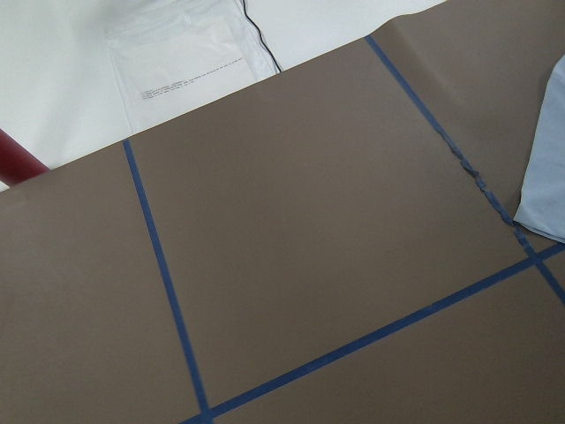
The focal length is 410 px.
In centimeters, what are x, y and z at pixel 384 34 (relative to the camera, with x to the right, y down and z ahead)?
(15.8, -28.0, 63.7)

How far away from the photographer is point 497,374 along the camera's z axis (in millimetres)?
423

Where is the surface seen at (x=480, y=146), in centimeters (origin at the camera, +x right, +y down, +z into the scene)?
(26.0, -9.0, 53.9)

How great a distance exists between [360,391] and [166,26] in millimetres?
769

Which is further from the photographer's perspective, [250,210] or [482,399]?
[250,210]

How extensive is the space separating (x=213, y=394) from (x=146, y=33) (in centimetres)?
71.5

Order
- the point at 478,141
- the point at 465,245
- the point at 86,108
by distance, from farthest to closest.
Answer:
the point at 86,108, the point at 478,141, the point at 465,245

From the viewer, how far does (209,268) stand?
49.8cm

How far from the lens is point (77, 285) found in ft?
1.643

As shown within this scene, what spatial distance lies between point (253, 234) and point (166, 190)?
0.138m

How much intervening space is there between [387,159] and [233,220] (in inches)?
8.54

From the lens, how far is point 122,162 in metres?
0.573

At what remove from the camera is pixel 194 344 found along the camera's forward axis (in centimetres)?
46.3

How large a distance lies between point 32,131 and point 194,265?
1.573 feet

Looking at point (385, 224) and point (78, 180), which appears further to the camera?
point (78, 180)

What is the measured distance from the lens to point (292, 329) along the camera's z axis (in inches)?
18.12

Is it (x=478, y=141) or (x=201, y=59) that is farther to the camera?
(x=201, y=59)

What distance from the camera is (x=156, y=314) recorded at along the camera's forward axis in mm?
479

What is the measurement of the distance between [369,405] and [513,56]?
52.4 cm

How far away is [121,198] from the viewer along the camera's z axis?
548mm

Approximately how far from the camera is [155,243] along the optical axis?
51.7 cm

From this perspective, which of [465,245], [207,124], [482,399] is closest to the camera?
[482,399]

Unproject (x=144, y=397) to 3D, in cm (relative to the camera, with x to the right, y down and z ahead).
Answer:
(-15.0, 19.7, 44.3)
